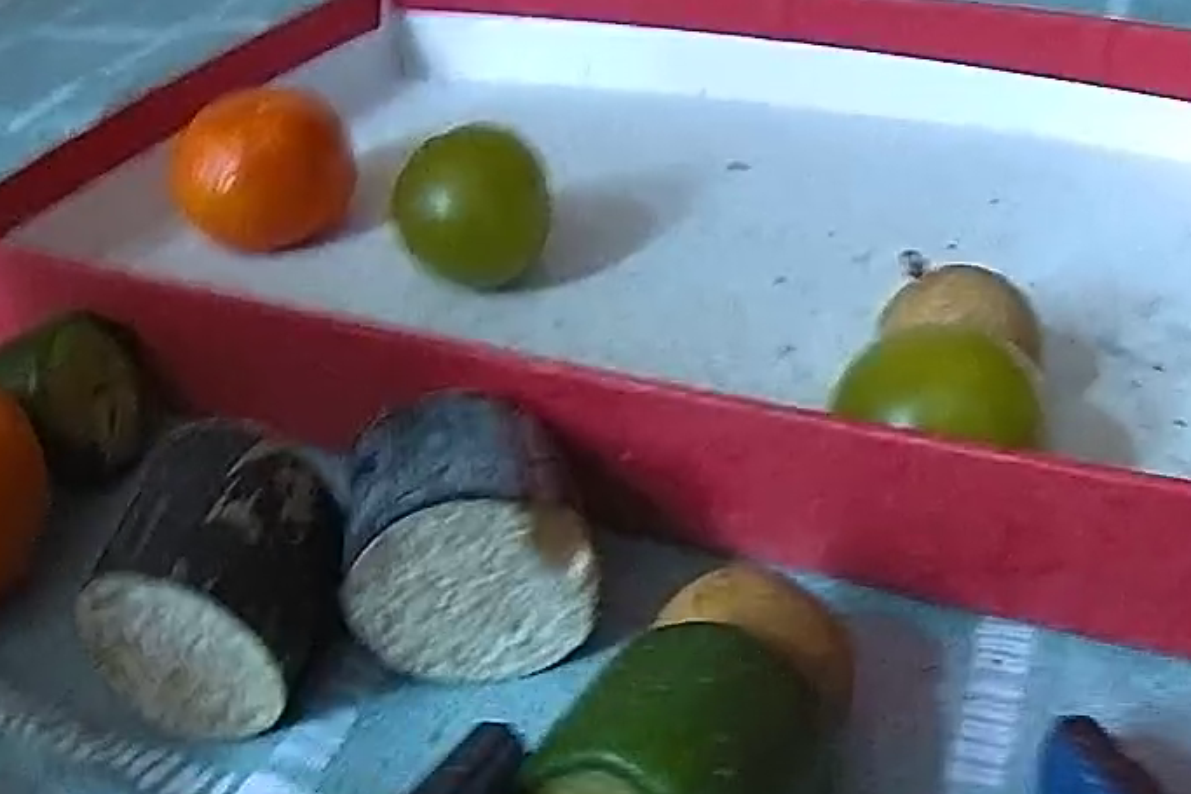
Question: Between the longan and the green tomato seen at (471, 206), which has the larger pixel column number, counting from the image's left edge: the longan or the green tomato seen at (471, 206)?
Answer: the longan

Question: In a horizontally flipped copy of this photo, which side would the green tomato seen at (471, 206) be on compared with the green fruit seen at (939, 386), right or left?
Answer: right

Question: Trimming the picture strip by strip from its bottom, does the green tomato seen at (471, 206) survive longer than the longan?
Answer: yes

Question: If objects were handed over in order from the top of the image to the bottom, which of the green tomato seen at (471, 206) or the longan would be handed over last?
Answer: the longan

